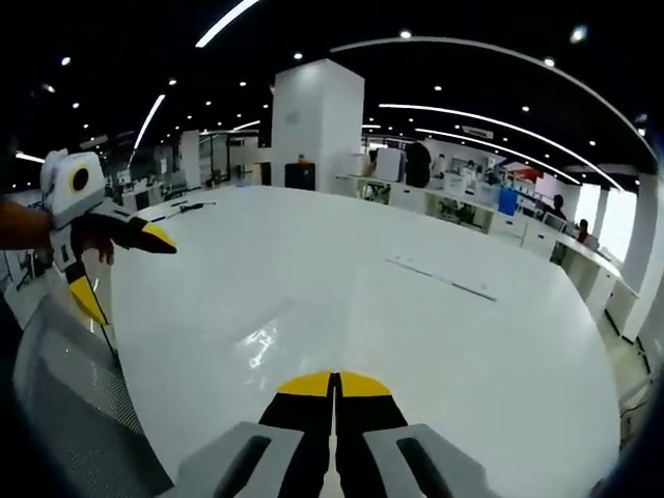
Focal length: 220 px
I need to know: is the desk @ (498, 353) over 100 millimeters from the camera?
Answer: Yes
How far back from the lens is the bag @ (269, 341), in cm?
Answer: 29.0 centimeters
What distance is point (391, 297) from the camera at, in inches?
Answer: 15.9 inches
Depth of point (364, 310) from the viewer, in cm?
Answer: 36.4 centimeters
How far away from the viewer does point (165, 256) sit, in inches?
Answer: 19.0 inches
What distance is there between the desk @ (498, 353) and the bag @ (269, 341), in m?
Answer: 0.367 meters
